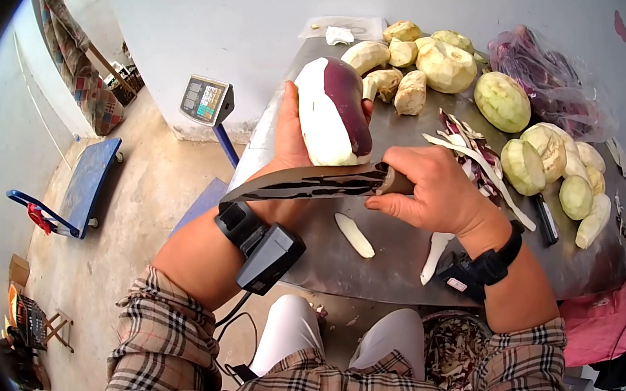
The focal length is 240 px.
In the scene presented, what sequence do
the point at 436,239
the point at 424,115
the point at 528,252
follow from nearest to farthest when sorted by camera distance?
1. the point at 528,252
2. the point at 436,239
3. the point at 424,115

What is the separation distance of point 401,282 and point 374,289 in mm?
35

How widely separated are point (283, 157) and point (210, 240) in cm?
10.8

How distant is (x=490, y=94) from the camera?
349 millimetres

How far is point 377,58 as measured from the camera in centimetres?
42.2

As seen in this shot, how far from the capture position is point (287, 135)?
0.24m

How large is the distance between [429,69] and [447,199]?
350 mm

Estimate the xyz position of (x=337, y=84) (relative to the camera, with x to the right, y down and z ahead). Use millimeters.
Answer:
(22, -108, 215)

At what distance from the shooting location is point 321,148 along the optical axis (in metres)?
0.20

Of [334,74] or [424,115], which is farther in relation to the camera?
[424,115]

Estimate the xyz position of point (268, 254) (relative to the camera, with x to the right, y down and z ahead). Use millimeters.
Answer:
(-39, 51, 201)

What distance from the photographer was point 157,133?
1.54 metres

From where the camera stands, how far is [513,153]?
28.2 cm

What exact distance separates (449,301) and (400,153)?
0.646 feet

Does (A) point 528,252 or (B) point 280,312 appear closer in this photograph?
(A) point 528,252

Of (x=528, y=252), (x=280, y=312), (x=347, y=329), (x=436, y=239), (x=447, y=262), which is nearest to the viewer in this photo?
(x=528, y=252)

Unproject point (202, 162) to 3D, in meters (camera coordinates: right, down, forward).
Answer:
(-0.713, -0.212, 1.427)

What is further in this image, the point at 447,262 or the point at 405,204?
the point at 447,262

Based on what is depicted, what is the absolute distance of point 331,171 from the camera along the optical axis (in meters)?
0.19

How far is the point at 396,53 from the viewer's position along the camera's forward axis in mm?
432

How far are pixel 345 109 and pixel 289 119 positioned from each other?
2.57 inches

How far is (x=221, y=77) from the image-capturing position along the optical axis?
0.97 m

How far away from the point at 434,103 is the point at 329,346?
3.203ft
